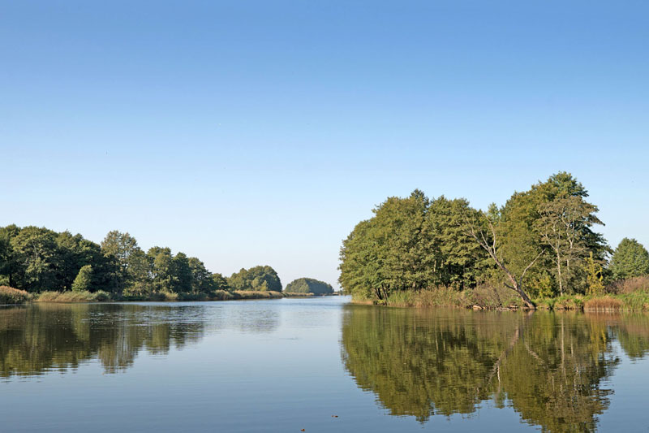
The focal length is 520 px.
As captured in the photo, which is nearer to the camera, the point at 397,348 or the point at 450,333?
the point at 397,348

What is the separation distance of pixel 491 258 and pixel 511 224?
6276 millimetres

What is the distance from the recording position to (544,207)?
2650 inches

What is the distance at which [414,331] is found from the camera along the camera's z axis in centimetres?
3359

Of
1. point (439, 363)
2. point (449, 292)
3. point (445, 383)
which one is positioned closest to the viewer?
point (445, 383)

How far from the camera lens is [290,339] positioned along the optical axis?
103 feet

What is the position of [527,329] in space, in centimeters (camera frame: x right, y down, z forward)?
(1336, 741, 3425)

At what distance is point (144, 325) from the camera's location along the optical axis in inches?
1657

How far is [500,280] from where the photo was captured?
66.5 metres

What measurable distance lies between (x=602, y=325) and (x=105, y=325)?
37035mm

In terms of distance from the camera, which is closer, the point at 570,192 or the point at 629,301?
the point at 629,301

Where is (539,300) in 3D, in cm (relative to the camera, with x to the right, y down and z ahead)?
(2511, 974, 6075)

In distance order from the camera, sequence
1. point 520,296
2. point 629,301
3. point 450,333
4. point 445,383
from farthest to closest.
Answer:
point 520,296
point 629,301
point 450,333
point 445,383

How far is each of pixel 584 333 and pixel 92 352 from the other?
27.0 m

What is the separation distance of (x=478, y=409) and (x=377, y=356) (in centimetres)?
976

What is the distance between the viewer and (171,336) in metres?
32.2

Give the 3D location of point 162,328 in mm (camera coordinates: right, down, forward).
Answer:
(-12131, 8391, 39062)

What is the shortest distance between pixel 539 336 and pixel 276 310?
51.8m

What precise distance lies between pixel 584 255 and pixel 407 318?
103ft

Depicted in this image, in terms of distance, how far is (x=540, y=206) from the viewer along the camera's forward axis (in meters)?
68.9

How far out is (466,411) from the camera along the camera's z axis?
12.6 meters

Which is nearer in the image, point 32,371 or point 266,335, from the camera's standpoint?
point 32,371

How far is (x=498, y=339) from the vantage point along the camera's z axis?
92.7 feet
